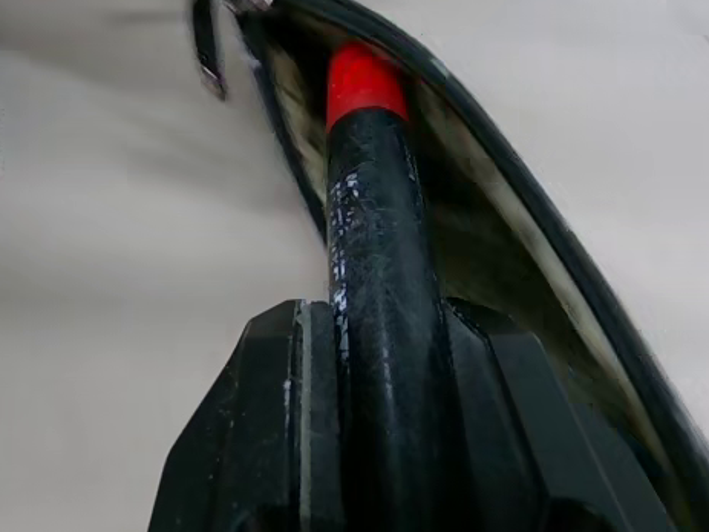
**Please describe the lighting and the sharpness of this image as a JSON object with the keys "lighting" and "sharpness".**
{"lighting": "soft and somewhat dim", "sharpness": "slightly blurry"}

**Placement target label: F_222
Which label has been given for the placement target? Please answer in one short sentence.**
The label given for the placement target is F_222.

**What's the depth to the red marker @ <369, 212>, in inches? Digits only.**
3.8

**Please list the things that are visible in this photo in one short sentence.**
The photo shows a black gripper, a black cylindrical object with a red end, an open dark-edged pouch with a pale lining, and a plain light surface.

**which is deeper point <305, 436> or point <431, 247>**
point <431, 247>

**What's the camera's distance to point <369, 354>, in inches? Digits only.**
3.0

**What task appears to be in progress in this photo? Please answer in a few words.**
Moving a marker-like object into or out of a pouch.

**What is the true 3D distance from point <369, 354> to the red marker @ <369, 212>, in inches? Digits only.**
1.1

